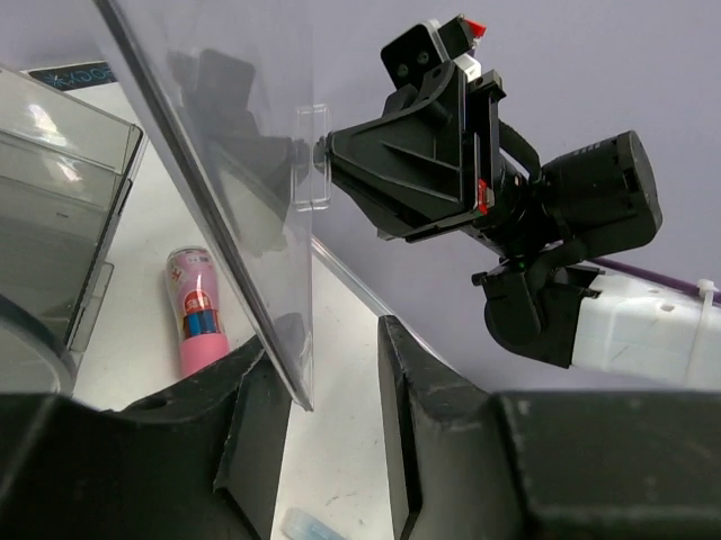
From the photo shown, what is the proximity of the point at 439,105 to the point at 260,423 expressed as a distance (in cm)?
20.4

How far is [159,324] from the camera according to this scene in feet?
1.368

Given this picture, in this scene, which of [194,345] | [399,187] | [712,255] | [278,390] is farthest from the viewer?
[712,255]

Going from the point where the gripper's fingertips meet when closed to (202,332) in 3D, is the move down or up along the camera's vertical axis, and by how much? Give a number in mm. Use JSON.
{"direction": "down", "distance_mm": 35}

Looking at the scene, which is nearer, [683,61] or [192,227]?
[683,61]

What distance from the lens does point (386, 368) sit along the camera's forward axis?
0.121 meters

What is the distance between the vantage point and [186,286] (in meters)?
0.413

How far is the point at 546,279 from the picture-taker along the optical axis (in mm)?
304

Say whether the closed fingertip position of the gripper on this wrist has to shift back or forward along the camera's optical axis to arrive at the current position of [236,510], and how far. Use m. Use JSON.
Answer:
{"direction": "back", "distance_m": 0.067}

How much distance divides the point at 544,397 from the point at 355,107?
55.0 cm

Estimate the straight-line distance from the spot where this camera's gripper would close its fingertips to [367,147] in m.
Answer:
0.103

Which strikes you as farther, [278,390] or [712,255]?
[712,255]

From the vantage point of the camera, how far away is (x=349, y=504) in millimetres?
426

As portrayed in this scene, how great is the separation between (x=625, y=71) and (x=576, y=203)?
23.5cm

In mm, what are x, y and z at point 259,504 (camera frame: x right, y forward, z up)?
(-22, 102, -54)

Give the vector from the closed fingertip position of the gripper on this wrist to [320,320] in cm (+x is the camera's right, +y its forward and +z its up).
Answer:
(-3.3, 38.5, -3.9)

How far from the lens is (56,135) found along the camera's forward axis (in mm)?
287

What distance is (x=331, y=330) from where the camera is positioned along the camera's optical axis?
53.5cm

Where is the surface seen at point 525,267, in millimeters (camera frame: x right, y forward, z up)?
(120, 306, 5)

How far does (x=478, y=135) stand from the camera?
25.7 centimetres

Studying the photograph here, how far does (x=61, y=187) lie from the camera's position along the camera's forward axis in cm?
27.8

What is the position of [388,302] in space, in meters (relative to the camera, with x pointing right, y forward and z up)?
(0.054, 0.664, -0.042)

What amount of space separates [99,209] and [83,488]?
11.15 inches

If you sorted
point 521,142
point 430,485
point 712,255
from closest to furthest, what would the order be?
point 430,485
point 521,142
point 712,255

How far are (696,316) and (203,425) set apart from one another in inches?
11.80

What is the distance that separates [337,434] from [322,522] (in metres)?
0.085

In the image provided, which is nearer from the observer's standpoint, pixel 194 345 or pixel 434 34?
pixel 434 34
